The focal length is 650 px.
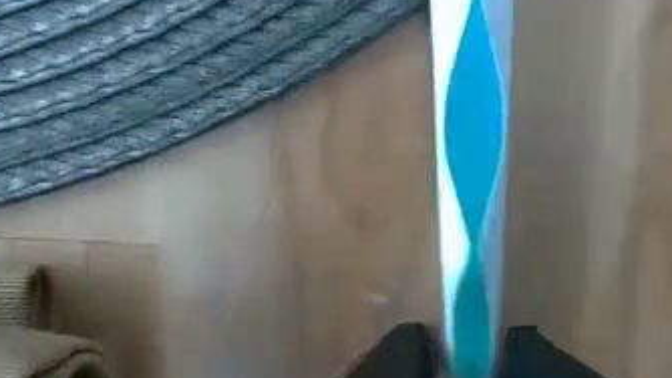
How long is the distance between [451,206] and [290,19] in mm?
37

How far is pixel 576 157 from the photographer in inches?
3.81

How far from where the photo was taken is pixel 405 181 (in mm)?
99

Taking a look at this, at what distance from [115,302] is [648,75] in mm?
88

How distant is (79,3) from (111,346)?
5.2 centimetres

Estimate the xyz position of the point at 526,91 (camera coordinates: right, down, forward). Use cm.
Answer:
(2.8, -1.4, 9.6)

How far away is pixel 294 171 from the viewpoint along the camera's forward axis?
0.10 meters

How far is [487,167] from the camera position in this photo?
0.08m

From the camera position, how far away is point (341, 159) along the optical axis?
0.325 ft

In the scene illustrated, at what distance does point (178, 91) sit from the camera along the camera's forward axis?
9.9 centimetres

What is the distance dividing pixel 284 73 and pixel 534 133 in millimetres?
38

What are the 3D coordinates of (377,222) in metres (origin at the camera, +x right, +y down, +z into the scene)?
(0.006, 0.005, 0.100)

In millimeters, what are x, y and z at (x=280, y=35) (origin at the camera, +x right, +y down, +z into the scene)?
(-8, -22, 98)

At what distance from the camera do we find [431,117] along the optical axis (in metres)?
0.10

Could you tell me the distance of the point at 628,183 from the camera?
97mm

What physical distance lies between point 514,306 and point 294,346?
35mm

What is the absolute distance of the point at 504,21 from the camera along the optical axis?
7.9cm

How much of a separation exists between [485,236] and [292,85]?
37mm
